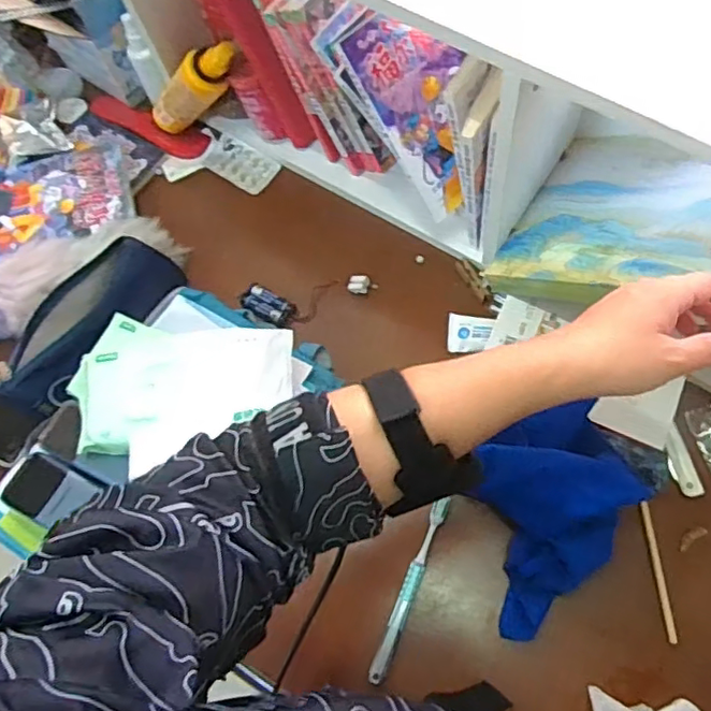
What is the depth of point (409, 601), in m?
0.615
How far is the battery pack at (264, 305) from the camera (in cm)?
73.6
